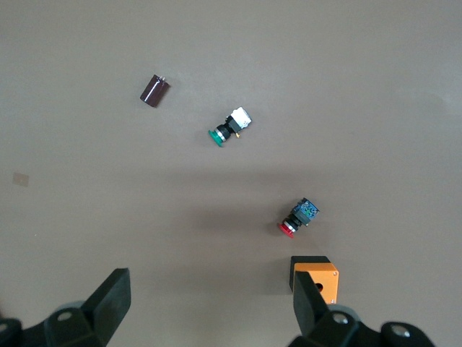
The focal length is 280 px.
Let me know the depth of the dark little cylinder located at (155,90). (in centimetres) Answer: 49.5 centimetres
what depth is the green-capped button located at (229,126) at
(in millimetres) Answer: 508 millimetres
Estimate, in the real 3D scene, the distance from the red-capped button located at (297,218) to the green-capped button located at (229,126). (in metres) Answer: 0.220 metres
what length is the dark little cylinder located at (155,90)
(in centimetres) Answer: 5.2 centimetres
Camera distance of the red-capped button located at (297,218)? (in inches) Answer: 21.4 inches
